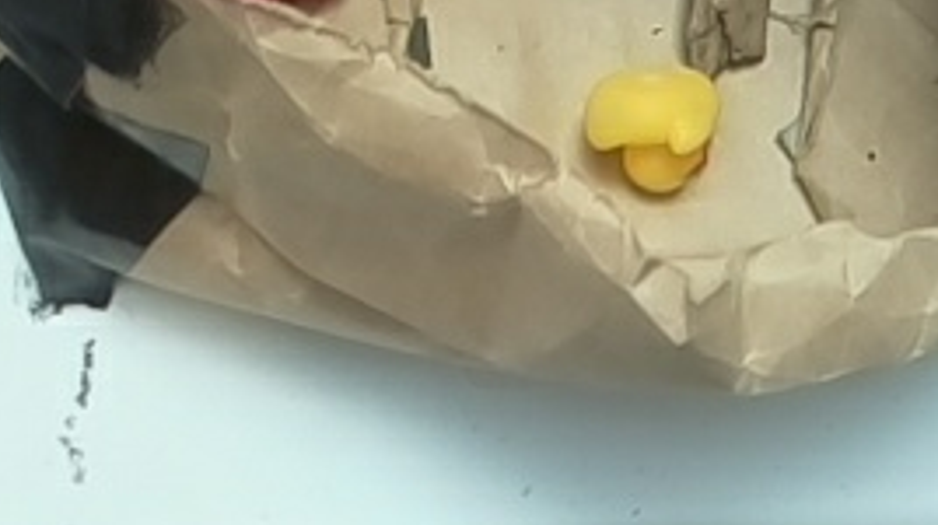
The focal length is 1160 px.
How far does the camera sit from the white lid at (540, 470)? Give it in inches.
about 11.6 inches
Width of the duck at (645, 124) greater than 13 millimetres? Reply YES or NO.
YES
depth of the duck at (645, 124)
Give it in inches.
about 11.1 inches
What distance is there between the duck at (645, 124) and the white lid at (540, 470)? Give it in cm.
about 9.1 centimetres
